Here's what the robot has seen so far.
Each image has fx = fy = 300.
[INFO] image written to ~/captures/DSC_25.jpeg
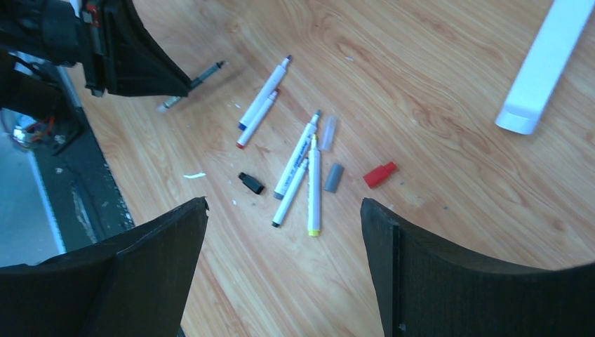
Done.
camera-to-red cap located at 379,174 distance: 30.2 centimetres
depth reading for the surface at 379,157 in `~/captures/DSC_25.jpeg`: 31.7 centimetres
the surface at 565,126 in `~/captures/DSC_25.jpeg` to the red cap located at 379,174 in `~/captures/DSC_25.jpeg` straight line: 16.7 centimetres
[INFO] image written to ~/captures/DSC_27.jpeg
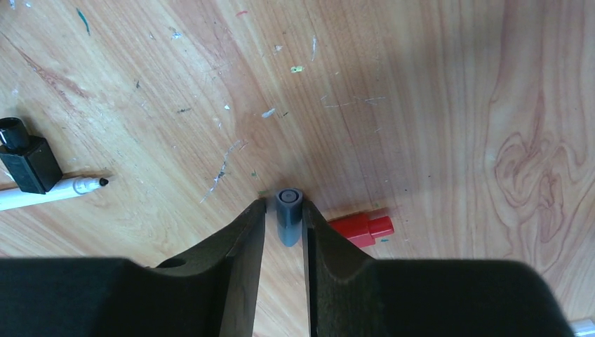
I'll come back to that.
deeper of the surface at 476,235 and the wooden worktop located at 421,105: The surface at 476,235
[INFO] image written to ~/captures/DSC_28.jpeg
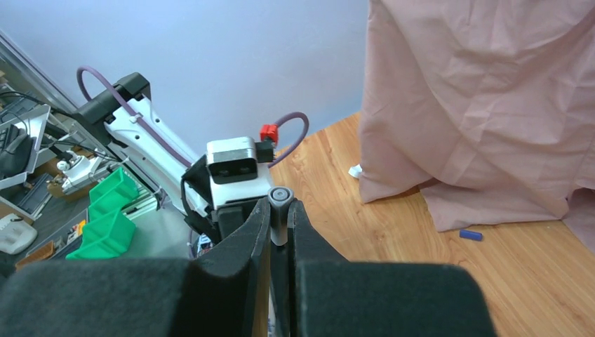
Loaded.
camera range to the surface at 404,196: 58.5 centimetres
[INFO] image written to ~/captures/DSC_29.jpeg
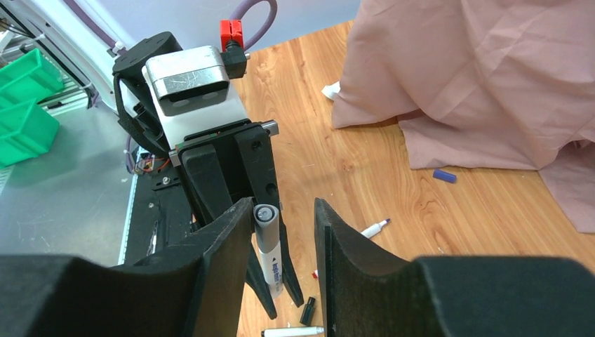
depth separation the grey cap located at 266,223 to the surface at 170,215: 38.1 centimetres
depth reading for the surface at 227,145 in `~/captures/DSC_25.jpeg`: 38.5 centimetres
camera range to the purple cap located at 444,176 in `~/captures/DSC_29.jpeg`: 43.9 centimetres
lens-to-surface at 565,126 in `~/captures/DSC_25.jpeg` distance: 26.8 centimetres
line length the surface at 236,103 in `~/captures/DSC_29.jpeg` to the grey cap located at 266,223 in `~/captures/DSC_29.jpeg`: 10.8 centimetres
